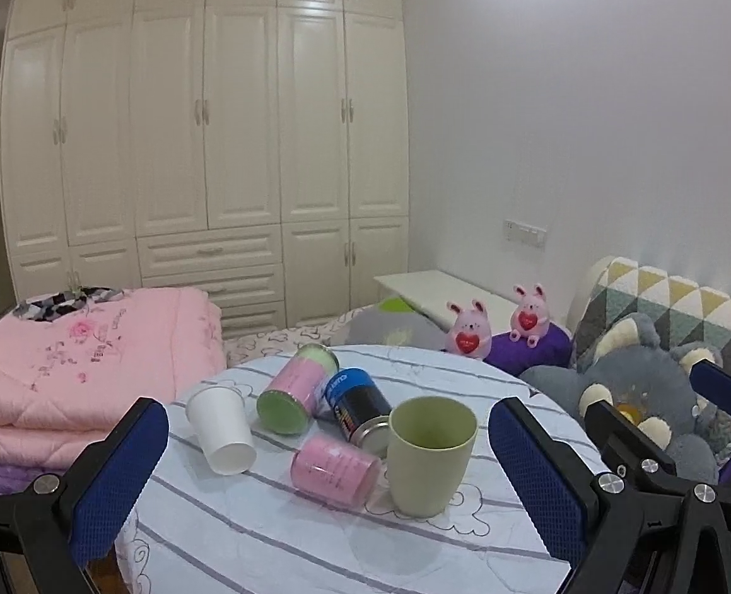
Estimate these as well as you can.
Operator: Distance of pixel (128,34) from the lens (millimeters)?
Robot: The depth is 1387mm.
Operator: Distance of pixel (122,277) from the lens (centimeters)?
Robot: Estimated at 174.7cm.
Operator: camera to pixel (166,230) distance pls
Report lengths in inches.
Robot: Roughly 70.7in.
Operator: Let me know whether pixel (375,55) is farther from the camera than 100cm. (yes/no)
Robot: yes
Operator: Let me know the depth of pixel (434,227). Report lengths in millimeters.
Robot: Looks like 2103mm.
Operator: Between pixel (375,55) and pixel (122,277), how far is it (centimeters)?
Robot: Just about 189.6cm.
